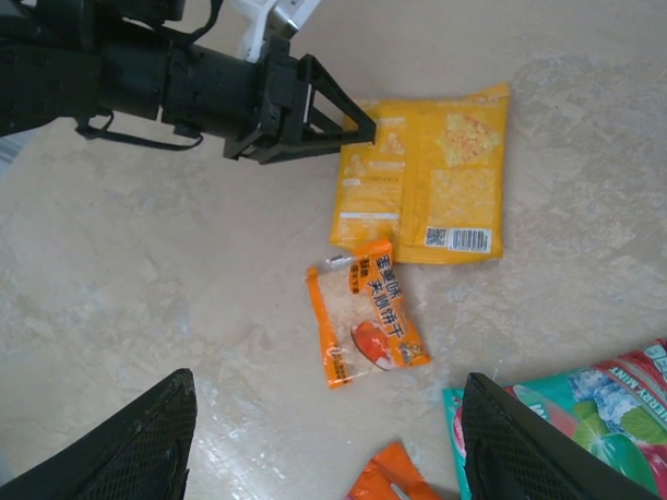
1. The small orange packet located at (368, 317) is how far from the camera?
From where the picture was taken, the small orange packet located at (368, 317) is about 32.2 centimetres away.
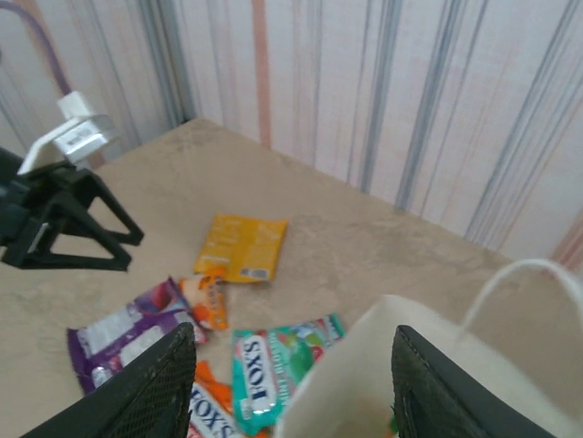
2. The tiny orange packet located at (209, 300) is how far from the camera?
From where the picture was taken, the tiny orange packet located at (209, 300) is about 55.4 centimetres away.
